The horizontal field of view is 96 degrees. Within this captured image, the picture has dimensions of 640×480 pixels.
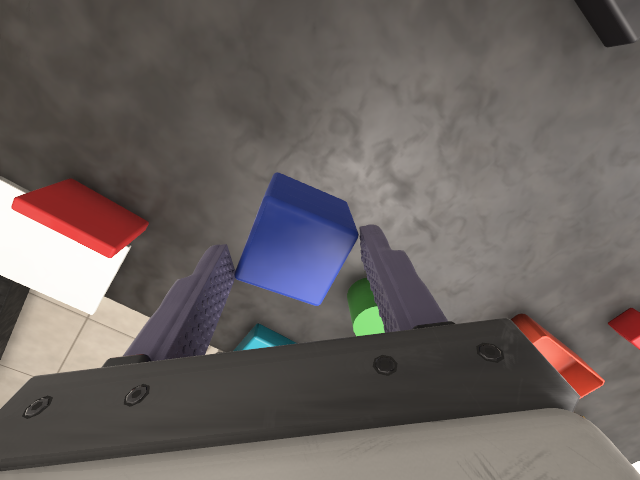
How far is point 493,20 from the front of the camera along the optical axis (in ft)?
0.88

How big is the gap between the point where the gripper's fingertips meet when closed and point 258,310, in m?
0.28

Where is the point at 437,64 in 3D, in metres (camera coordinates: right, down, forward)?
(0.115, -0.172, 0.281)

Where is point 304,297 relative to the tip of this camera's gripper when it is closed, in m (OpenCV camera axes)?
(0.004, 0.025, 0.002)

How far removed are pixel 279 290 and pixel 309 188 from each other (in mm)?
62

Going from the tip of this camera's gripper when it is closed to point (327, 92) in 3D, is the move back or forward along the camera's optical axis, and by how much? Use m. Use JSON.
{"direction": "forward", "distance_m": 0.135}

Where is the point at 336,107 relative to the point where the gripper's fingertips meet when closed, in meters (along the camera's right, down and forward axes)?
(0.030, -0.142, 0.142)

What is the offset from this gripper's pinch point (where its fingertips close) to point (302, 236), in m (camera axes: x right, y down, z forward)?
(0.004, -0.008, -0.014)

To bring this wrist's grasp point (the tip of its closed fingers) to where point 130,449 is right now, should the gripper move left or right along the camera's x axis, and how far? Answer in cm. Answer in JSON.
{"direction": "left", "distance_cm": 1.9}

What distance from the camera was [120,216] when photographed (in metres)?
0.32

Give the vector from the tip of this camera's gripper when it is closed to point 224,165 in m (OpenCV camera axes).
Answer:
(-0.093, -0.088, 0.163)

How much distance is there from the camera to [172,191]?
0.33 metres

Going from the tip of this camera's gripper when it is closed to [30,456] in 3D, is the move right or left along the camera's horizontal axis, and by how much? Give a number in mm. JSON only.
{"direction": "left", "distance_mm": 37}

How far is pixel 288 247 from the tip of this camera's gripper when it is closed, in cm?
1.2

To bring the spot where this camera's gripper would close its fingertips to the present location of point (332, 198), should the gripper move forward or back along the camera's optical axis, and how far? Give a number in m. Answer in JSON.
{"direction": "forward", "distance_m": 0.020}

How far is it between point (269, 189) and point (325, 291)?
6.1cm

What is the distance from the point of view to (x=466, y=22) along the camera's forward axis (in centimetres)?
26.6

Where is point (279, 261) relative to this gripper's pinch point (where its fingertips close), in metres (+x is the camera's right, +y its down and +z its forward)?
(-0.008, 0.005, -0.008)

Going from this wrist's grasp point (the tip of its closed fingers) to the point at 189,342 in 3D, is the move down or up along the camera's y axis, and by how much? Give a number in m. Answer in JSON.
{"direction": "down", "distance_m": 0.029}

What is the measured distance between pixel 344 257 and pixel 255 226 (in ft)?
0.15
